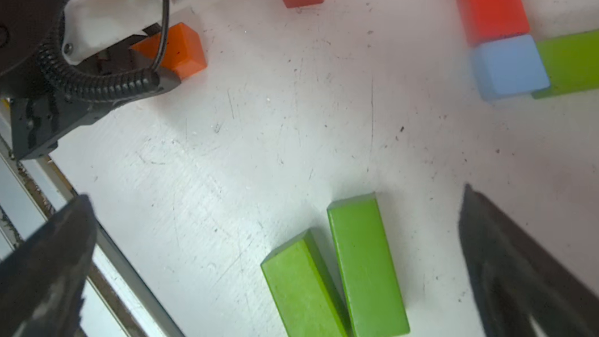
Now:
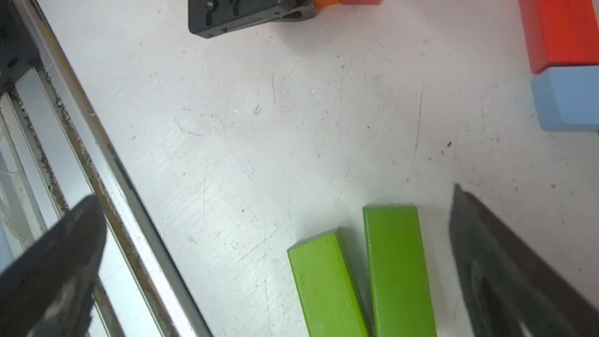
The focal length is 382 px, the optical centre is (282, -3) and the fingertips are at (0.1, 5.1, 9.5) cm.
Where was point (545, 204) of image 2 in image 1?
[492, 169]
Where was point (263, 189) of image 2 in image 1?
[233, 205]
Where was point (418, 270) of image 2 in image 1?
[384, 257]
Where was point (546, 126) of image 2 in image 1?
[486, 96]
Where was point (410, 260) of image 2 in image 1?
[376, 250]
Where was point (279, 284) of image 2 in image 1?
[259, 295]
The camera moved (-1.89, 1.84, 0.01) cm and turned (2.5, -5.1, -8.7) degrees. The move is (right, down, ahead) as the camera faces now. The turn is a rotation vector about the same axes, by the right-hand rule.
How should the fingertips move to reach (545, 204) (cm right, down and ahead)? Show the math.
Match in image 1: (492, 169)
Lens distortion: small
Without the rotation = (492, 169) rotated by (-2.5, 5.1, 8.7) degrees = (512, 234)
Disparity in x = 512 - 545 = -33 px
Pixels from centre = 512 - 282 = 230 px
Depth = (focal length * move right - pixels from centre * move ahead) / disparity = (382 * (-1.89) - 230 * 0.01) / (-33) = (-721.98 - 2.3) / (-33) = -724.28 / (-33) = 21.9 cm
Right of the camera: about 15.1 cm
Down from the camera: about 11.1 cm
From the fingertips = (right, down, depth) - fingertips = (15.1, 11.1, 21.9) - (0.1, 5.1, 9.5) = (15.0, 6.0, 12.4) cm
Is that point where the fingertips would close? no
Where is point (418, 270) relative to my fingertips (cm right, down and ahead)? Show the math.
Match in image 1: (384, 257)
Lens distortion: small
Without the rotation = (384, 257) rotated by (-2.5, 5.1, 8.7) degrees = (381, 305)
Disparity in x = 381 - 418 = -37 px
Pixels from centre = 381 - 282 = 99 px
Depth = (focal length * move right - pixels from centre * move ahead) / disparity = (382 * (-1.89) - 99 * 0.01) / (-37) = (-721.98 - 0.99) / (-37) = -722.97 / (-37) = 19.5 cm
Right of the camera: about 7.0 cm
Down from the camera: about 13.0 cm
From the fingertips = (right, down, depth) - fingertips = (7.0, 13.0, 19.5) - (0.1, 5.1, 9.5) = (6.9, 7.9, 10.0) cm
Is that point where the fingertips would close? no
